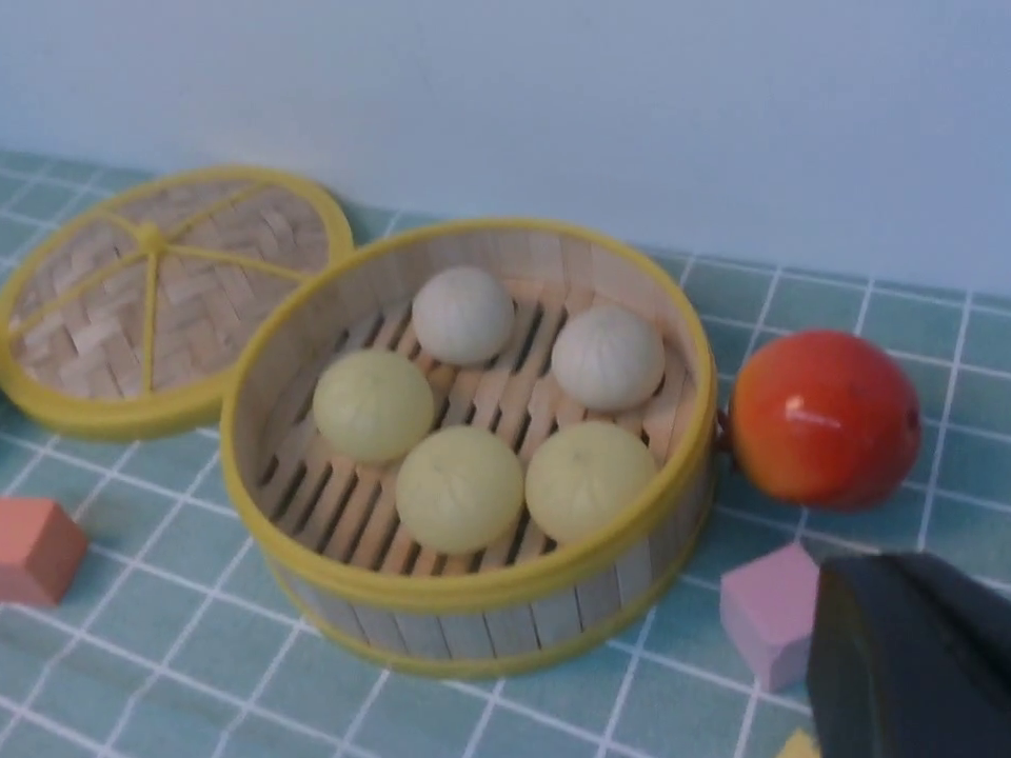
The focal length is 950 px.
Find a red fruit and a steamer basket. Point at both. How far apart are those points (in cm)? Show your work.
Red fruit: pixel (826, 417), depth ≈ 37.9 cm
Steamer basket: pixel (489, 614), depth ≈ 36.6 cm
Gap in the image plane ≈ 15.3 cm
Depth gap = 37.9 − 36.6 = 1.3 cm
Distance = √(gap in the image plane² + depth gap²) = √(15.3² + 1.3²) = 15.4 cm
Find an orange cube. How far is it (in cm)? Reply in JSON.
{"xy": [25, 549], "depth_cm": 43.4}
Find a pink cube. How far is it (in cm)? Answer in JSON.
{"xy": [770, 587], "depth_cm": 37.0}
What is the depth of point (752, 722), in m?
0.371
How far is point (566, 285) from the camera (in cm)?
50.4
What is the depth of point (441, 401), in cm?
46.7
